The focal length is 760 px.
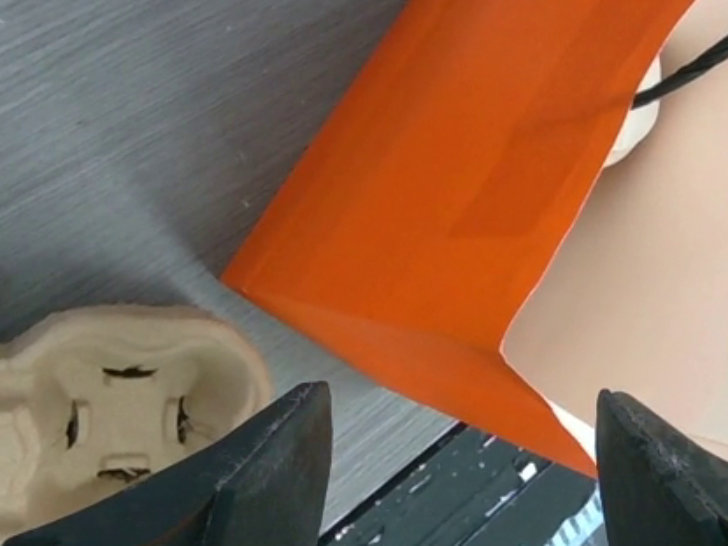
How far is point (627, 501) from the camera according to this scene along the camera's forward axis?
0.110 m

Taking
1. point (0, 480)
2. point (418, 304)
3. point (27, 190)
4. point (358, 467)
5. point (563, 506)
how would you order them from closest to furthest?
1. point (418, 304)
2. point (0, 480)
3. point (27, 190)
4. point (358, 467)
5. point (563, 506)

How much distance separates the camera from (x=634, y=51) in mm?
182

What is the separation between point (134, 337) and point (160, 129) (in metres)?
0.119

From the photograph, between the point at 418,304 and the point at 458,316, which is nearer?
the point at 458,316

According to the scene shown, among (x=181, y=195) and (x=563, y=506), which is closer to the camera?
(x=181, y=195)

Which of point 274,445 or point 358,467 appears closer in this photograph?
point 274,445

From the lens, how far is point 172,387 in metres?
0.354

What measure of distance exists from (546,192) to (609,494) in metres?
0.079

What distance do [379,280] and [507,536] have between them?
300mm

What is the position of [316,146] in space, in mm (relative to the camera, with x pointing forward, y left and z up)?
(396, 22, 64)

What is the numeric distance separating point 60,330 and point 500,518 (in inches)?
11.48

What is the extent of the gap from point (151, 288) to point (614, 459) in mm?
299

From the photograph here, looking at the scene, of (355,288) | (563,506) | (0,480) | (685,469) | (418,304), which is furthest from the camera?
(563,506)

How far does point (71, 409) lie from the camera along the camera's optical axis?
1.114 feet

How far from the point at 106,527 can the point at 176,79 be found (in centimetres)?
33.0

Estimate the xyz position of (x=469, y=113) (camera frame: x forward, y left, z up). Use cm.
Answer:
(25.3, -3.6, 5.3)

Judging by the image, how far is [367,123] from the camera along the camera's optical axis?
34.7 centimetres

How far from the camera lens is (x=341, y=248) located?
0.278 meters

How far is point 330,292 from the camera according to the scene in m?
0.260

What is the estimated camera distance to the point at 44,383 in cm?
31.5

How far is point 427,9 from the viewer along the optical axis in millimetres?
381

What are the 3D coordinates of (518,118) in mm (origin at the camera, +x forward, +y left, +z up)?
(219, -46, 45)
